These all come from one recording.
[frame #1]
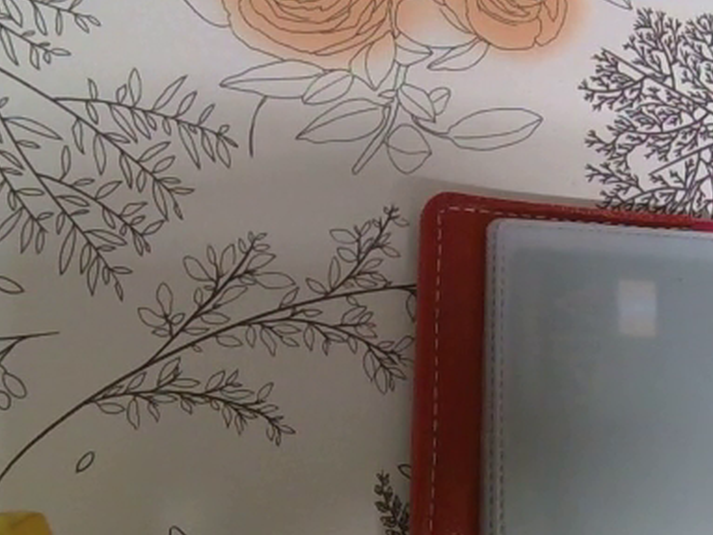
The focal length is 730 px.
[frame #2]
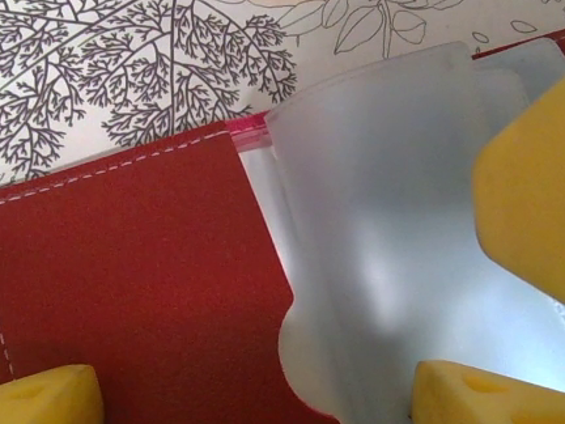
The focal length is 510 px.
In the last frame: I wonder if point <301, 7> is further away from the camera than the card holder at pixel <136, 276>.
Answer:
Yes
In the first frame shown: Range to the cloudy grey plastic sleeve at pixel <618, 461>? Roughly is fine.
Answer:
About 14 centimetres
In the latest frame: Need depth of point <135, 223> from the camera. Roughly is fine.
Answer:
About 10 centimetres
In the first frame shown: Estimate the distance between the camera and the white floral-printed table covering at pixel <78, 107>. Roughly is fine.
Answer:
About 14 centimetres
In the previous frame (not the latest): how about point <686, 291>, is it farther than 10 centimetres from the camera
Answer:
Yes
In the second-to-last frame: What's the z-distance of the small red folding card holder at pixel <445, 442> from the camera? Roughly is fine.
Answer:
About 14 centimetres
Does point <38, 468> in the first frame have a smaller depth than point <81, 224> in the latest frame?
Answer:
No
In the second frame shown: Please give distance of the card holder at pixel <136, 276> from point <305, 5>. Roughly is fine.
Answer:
About 8 centimetres
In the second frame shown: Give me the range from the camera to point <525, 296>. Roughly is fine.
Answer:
About 11 centimetres
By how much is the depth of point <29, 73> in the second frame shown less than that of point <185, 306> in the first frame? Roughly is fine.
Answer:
3 centimetres
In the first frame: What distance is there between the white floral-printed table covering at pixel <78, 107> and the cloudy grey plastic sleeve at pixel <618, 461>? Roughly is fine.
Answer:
About 12 centimetres
